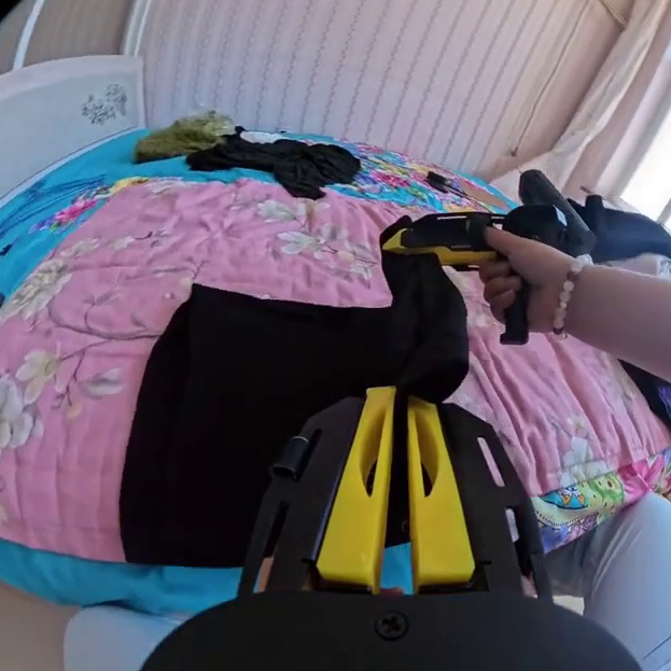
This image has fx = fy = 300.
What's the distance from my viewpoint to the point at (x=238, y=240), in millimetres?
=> 565
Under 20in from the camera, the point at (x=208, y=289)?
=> Yes.
